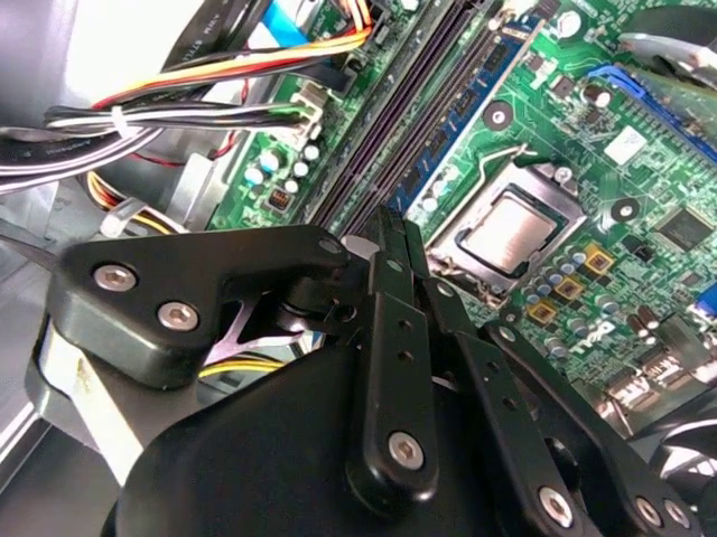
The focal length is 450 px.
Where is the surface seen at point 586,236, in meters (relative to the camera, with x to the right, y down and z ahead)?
(0.107, -0.013, 0.206)

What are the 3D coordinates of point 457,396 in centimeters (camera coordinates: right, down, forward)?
(2.1, 2.8, 9.3)

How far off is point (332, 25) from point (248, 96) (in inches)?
2.00

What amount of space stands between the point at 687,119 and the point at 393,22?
0.108 metres

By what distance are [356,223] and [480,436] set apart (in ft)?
0.443

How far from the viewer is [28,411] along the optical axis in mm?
168

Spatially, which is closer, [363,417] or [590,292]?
[363,417]

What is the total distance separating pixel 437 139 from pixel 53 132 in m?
0.136

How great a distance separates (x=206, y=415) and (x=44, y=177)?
11.6 cm

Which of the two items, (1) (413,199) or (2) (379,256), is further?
(1) (413,199)

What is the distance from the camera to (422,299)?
5.00 inches

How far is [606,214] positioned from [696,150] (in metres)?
0.041

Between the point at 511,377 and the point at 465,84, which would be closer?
the point at 511,377

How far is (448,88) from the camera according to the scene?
0.173 metres

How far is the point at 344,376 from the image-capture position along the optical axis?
0.275 ft

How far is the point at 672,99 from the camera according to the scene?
0.140 metres

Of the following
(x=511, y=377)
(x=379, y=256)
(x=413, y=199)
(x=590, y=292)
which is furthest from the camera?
(x=590, y=292)

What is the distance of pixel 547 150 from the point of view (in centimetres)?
18.6

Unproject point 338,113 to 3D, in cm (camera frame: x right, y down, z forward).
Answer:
(-0.7, -6.3, 18.3)

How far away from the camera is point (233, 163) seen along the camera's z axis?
8.17 inches

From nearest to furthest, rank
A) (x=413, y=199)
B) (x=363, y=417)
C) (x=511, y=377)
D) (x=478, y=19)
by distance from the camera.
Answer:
1. (x=363, y=417)
2. (x=511, y=377)
3. (x=478, y=19)
4. (x=413, y=199)

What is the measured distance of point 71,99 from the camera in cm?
20.3

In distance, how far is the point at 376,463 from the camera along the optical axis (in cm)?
6.1
